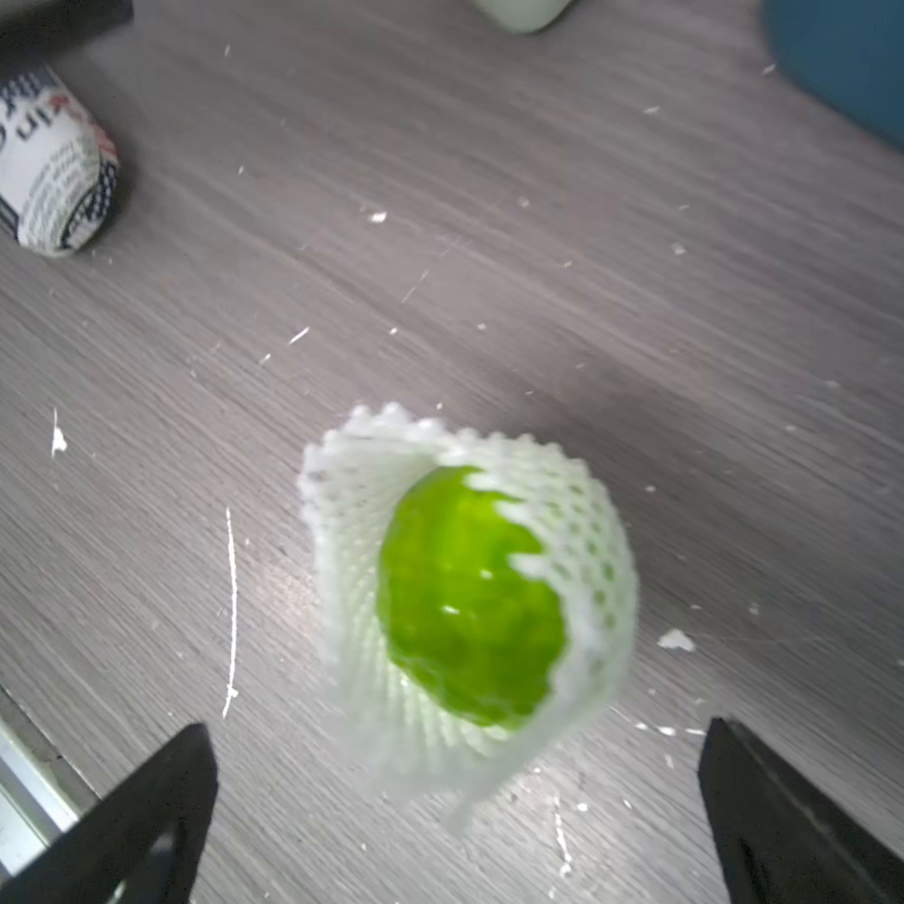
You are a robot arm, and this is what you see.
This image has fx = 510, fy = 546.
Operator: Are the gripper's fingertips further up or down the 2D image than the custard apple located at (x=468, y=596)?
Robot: down
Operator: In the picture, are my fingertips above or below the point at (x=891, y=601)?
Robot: below
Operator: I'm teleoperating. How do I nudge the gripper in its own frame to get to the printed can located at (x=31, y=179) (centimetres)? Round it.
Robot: left by 18; up by 9; forward by 17
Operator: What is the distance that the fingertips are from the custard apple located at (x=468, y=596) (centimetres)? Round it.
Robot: 3
